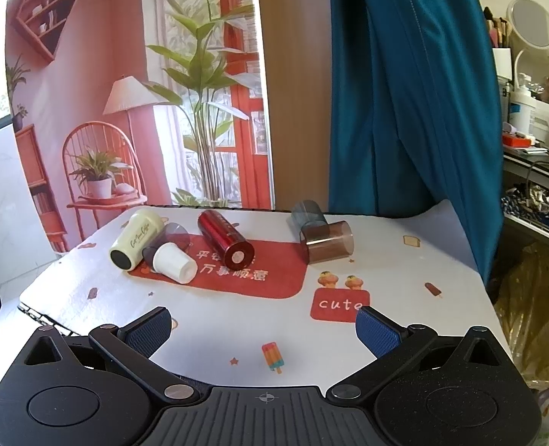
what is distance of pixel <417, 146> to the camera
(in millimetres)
I'd say 491 mm.
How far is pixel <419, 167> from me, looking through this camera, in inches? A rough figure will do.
It's roughly 21 in from the lens.
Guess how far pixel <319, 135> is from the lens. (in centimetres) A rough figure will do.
Depth: 69 cm.
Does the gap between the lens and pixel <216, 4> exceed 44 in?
No.
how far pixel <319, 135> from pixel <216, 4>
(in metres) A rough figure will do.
0.54 m
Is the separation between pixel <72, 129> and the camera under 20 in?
No.
